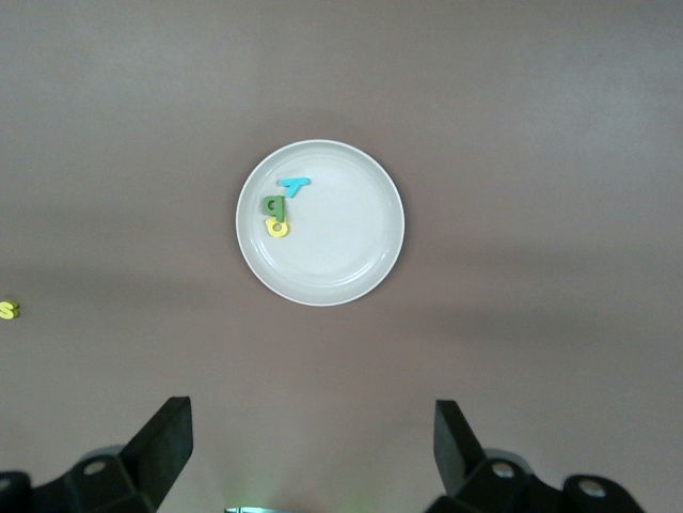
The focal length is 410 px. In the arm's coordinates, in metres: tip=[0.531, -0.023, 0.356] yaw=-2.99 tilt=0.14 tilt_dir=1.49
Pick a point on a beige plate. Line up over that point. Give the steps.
Beige plate: pixel (342, 234)
Going straight down, the gripper lands at: (341, 235)
Gap right in the image ≈ 0.001 m
Gap up in the image ≈ 0.002 m
Image right, in the arm's axes = (cos(yaw), sin(yaw)) = (cos(-2.99), sin(-2.99)) = (-0.989, -0.151)
Image up, in the arm's axes = (-sin(yaw), cos(yaw)) = (0.151, -0.989)
Move = gap right × image right + gap up × image up = 0.001 × (-0.989, -0.151) + 0.002 × (0.151, -0.989) = (-0.001, -0.002) m
New position = tip + move = (0.531, -0.023) + (-0.001, -0.002) = (0.530, -0.025) m
Distance to move = √((-0.001)² + (-0.002)²) = 0.002 m
Already lined up (within 0.02 m)? 0.002 < 0.02, so yes
